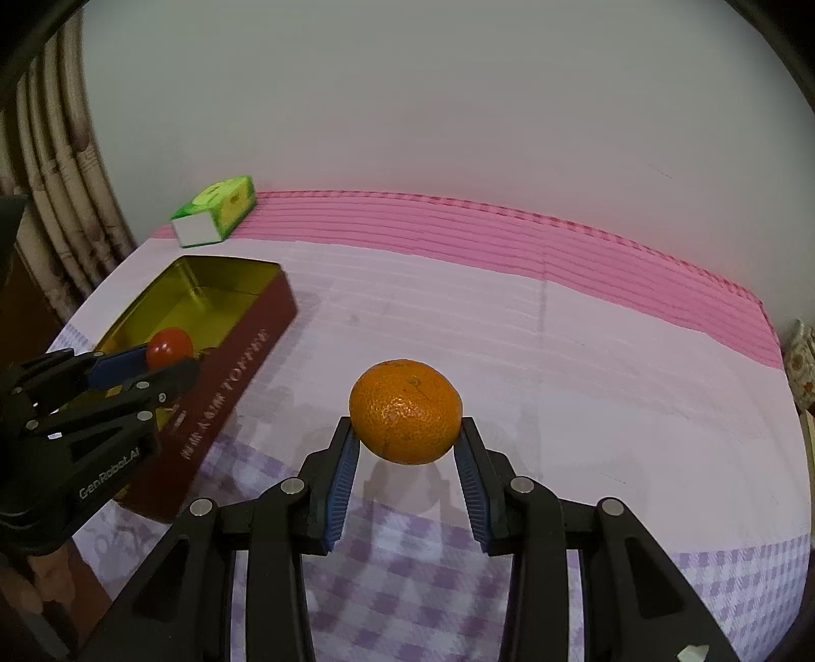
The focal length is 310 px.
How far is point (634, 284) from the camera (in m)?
0.299
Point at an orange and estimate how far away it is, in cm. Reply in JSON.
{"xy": [406, 410], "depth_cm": 10.2}
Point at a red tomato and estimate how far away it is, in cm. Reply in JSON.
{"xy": [171, 343], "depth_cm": 13.8}
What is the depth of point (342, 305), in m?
0.287
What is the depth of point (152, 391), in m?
0.106
